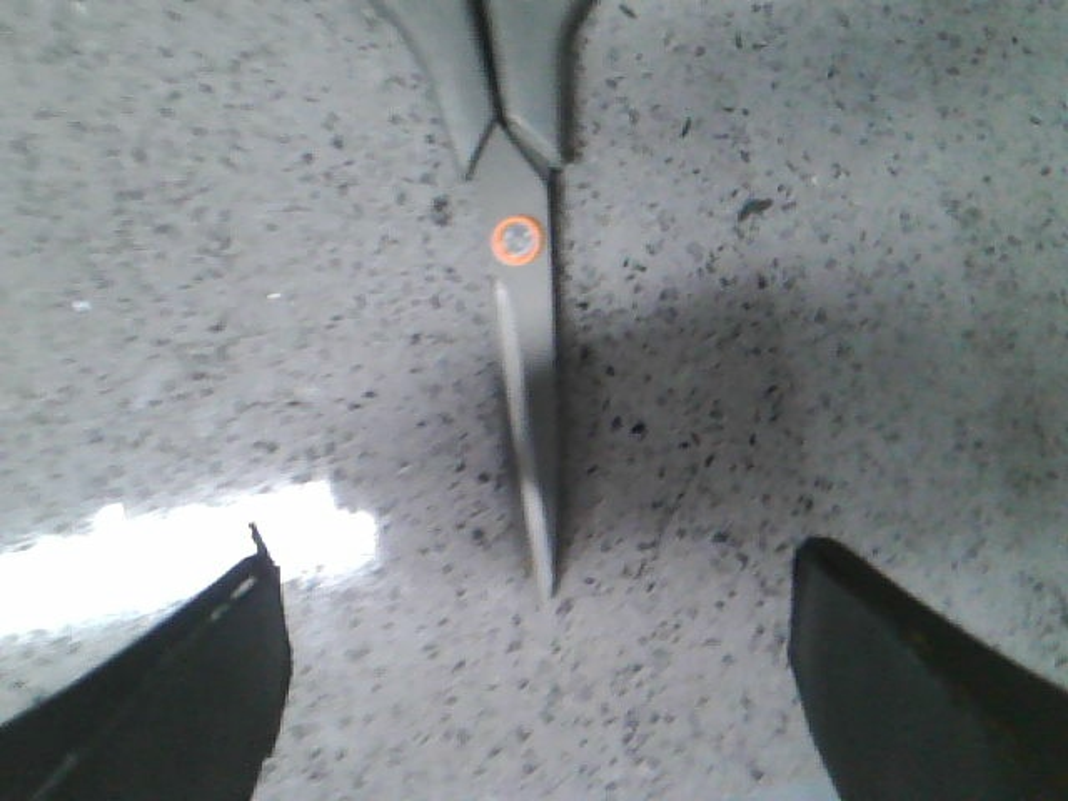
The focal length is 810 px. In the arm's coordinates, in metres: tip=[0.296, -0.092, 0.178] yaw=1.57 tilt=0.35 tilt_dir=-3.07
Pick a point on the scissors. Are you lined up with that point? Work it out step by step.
Scissors: at (491, 54)
Spot straight below the gripper: (550, 520)
Gap right in the picture ≈ -0.009 m
Gap up in the picture ≈ 0.102 m
Picture right, in the arm's axes = (cos(yaw), sin(yaw)) = (cos(1.57), sin(1.57)) = (0.001, 1.000)
Picture up, in the arm's axes = (-sin(yaw), cos(yaw)) = (-1.000, 0.001)
Move = gap right × picture right + gap up × picture up = -0.009 × (0.001, 1.000) + 0.102 × (-1.000, 0.001) = (-0.102, -0.009) m
Goal = tip + move = (0.296, -0.092) + (-0.102, -0.009) = (0.194, -0.101) m
Distance to move = √((-0.102)² + (-0.009)²) = 0.102 m
Lined up (within 0.02 m)? 0.102 ≥ 0.02, so no
